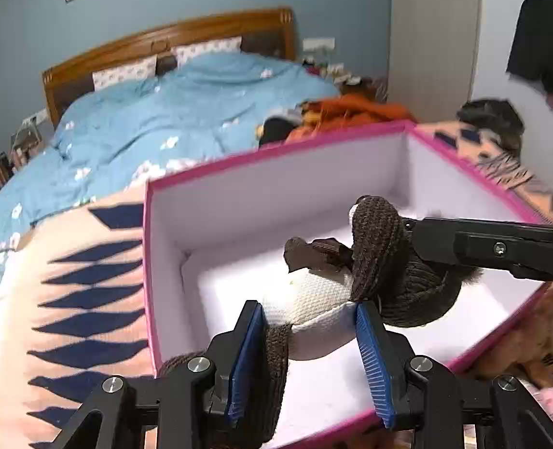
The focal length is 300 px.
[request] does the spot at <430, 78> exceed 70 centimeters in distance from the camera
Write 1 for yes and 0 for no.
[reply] 1
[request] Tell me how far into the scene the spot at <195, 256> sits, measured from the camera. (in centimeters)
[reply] Somewhere near 32.1 centimeters.
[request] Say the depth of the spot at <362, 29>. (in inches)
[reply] That's 73.4 inches.
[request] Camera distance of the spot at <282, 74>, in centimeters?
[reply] That's 146.0 centimeters.
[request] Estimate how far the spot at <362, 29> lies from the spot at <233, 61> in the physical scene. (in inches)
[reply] roughly 44.3 inches
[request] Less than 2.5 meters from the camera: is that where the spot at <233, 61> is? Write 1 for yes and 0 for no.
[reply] 1
